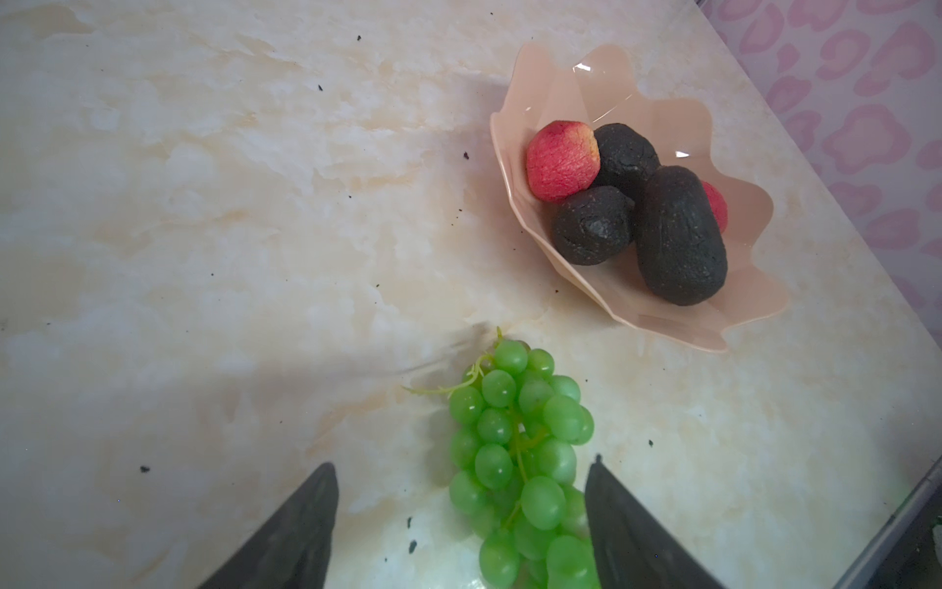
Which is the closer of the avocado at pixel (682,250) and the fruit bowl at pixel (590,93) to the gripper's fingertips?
avocado
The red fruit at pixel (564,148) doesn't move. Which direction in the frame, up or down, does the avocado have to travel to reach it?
up
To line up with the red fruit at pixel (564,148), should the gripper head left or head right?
right
